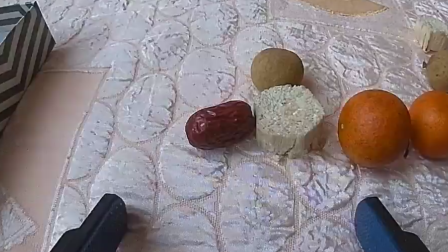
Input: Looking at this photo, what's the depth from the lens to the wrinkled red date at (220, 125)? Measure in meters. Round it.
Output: 0.12 m.
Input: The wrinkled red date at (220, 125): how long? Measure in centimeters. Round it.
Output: 3 cm.
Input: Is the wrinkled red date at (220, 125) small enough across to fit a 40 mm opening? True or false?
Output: true
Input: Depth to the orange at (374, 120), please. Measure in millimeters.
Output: 110 mm, roughly.
